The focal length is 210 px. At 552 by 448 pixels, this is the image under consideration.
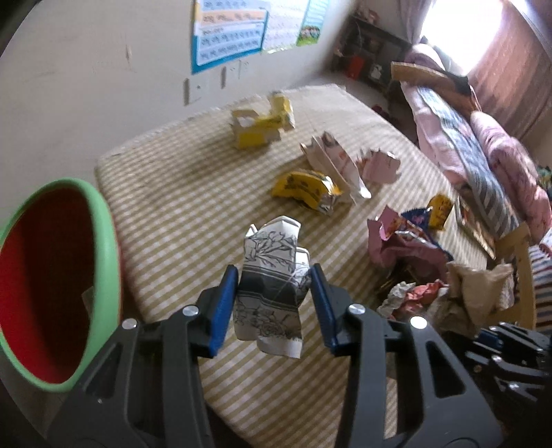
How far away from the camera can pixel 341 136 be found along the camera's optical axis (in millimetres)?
324

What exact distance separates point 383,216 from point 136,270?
0.820 feet

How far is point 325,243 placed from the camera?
21.4 cm

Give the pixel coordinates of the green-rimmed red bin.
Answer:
(45, 276)

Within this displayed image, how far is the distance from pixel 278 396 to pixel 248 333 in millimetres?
90

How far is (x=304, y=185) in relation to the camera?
0.213 m

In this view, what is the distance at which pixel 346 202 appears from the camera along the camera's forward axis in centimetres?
24.1

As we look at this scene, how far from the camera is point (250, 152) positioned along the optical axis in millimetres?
260

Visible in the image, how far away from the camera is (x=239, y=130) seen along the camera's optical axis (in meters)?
0.234

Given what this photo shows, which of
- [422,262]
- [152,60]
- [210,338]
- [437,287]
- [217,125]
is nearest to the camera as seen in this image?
[210,338]

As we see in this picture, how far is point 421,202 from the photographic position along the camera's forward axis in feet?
0.941

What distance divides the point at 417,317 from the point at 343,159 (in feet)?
0.645

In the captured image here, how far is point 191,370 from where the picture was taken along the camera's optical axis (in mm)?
48

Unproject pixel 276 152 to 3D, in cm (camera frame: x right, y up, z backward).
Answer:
(0.2, 8.4, -26.8)

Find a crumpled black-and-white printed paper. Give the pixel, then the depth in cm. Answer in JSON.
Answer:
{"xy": [273, 276], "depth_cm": 10.9}

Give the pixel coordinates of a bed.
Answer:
[483, 138]

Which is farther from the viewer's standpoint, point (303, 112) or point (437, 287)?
point (303, 112)

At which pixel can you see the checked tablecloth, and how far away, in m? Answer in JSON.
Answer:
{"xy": [179, 214], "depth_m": 0.197}

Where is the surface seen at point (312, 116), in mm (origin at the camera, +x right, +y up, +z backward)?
(65, 176, -338)

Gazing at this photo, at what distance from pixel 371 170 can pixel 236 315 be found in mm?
255

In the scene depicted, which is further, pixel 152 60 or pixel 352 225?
pixel 152 60
